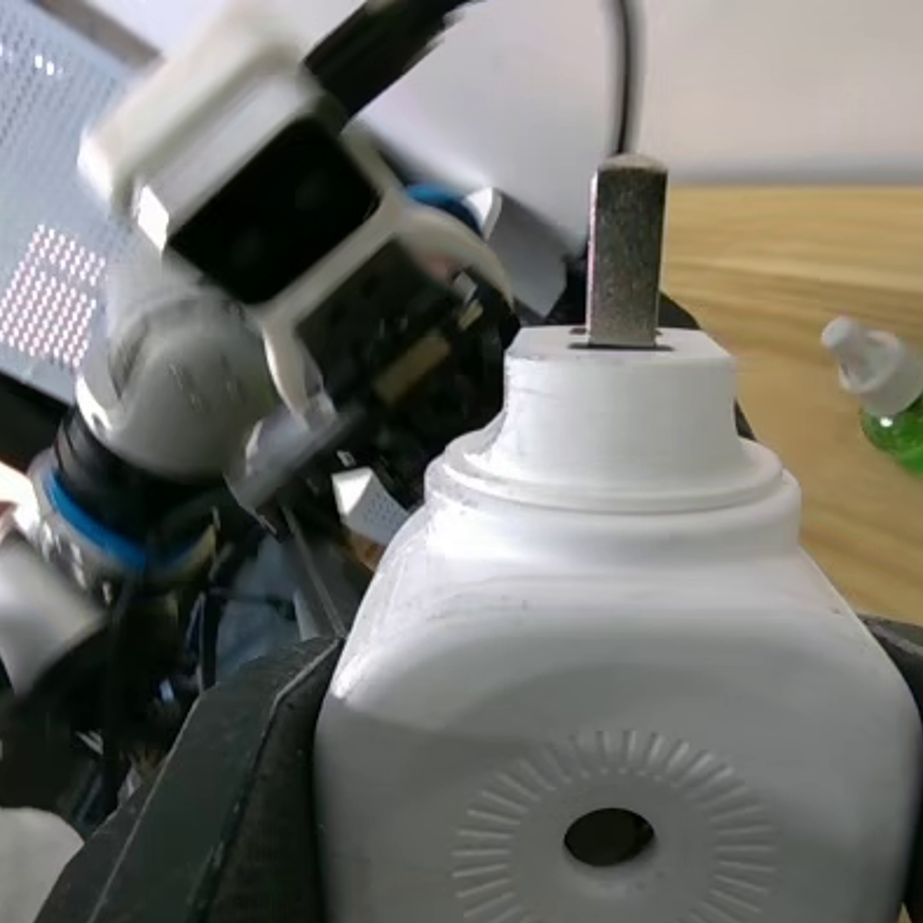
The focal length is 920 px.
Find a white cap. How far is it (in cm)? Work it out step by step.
Pixel: (882, 368)
Opposite edges: (846, 388), (898, 337)
Span in the image = sqrt((898 - 846)^2 + (388 - 337)^2) = 73 px
True span ≈ 2.6 cm
Distance = focal length * true span / span in the image = 920 * 2.6 / 73 = 32.8 cm
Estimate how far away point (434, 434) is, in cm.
20.6
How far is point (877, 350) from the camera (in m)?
0.338
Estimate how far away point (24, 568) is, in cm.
33.0
